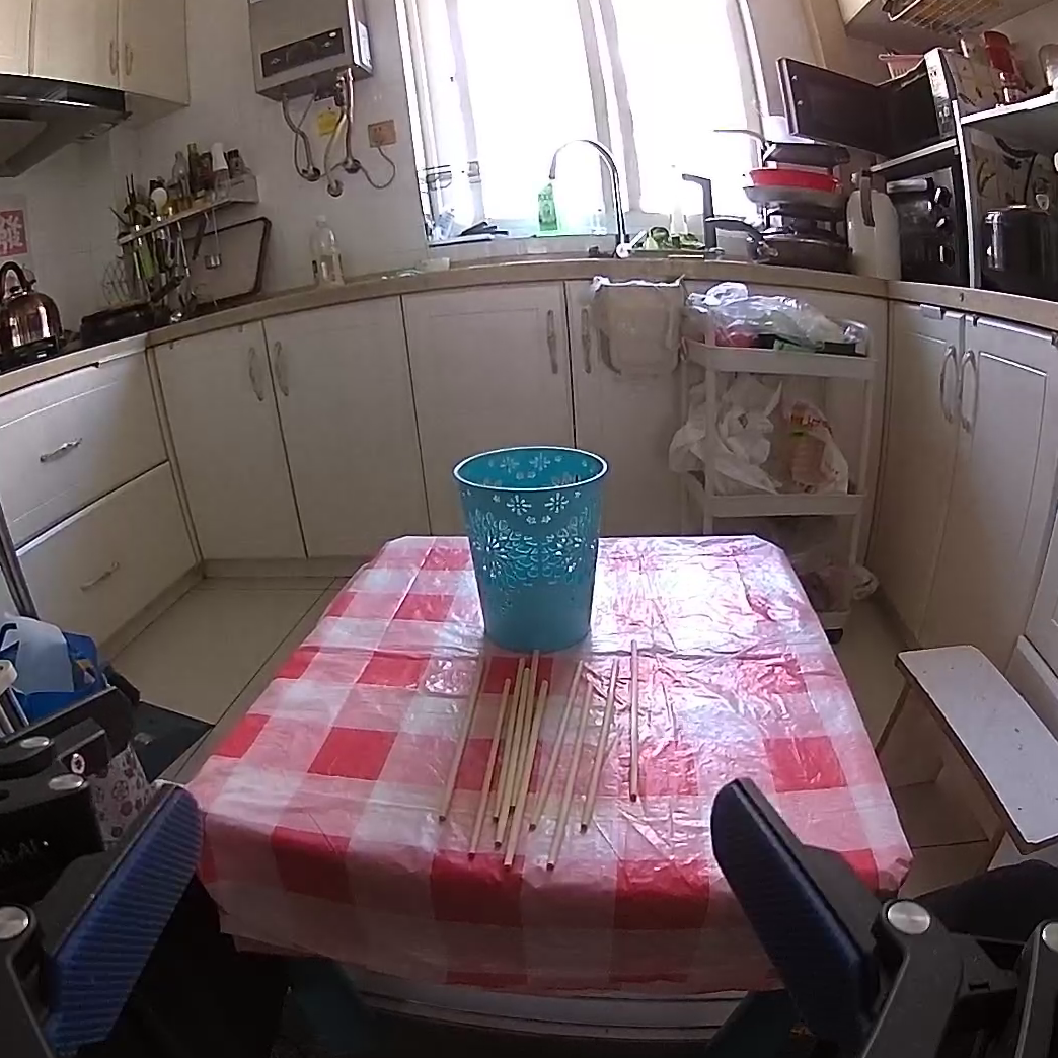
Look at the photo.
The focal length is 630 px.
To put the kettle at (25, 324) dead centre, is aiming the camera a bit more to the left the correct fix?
Yes.
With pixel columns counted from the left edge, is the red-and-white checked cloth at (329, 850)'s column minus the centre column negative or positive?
Negative.
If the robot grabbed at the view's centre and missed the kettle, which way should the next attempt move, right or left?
Left.
